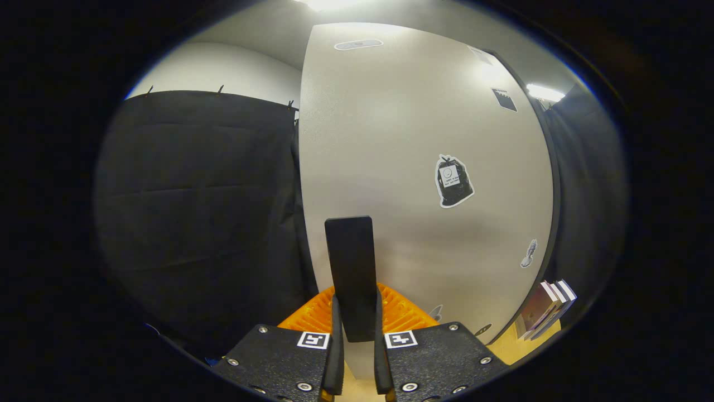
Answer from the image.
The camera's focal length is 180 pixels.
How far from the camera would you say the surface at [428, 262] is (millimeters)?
About 158 mm.
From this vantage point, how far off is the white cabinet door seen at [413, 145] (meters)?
About 0.146 m.
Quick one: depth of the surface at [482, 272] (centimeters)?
About 13.9 cm.
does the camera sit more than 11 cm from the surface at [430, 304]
Yes.
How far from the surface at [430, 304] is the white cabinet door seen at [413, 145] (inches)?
About 7.2 in.
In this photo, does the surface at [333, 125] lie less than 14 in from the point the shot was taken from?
Yes.
